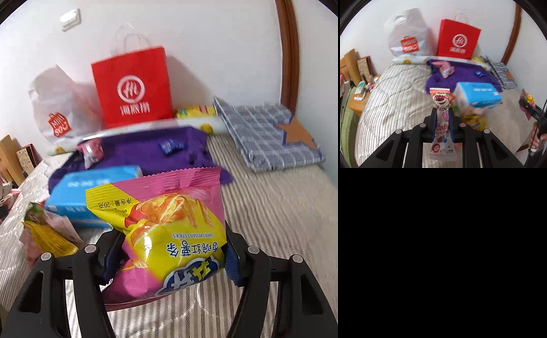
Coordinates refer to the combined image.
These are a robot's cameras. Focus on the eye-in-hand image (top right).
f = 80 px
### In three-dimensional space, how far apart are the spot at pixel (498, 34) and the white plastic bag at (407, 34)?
~28.1 inches

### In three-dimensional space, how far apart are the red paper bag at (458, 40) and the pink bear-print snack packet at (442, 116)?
~17.6 inches

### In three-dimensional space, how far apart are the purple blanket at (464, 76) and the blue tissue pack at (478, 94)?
~7.5 inches

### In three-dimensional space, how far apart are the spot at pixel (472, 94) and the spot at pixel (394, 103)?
~9.2 inches

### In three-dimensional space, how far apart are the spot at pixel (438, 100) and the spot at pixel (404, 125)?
~5.0 inches

